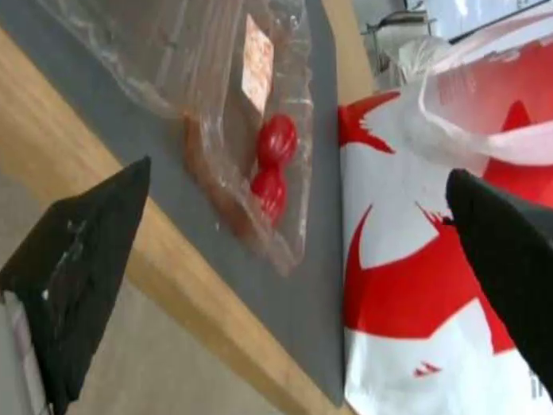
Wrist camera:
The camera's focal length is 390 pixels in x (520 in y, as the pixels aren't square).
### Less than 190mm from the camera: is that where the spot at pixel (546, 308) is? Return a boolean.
True

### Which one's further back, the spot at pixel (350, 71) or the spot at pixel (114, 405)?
The spot at pixel (114, 405) is the farther one.

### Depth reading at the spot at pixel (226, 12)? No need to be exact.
Approximately 190mm.

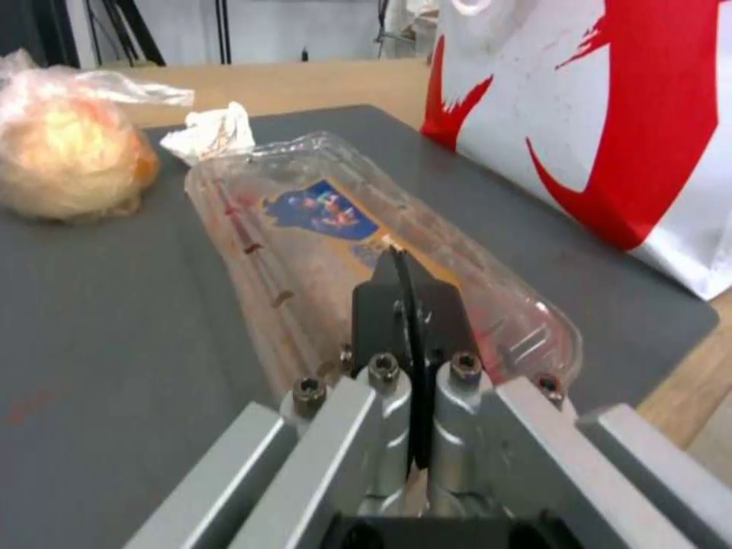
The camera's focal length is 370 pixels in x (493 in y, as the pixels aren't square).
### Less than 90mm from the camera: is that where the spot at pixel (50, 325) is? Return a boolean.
False

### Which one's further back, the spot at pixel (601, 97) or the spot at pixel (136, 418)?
The spot at pixel (601, 97) is the farther one.

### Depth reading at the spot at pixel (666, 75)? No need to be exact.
Approximately 203mm.

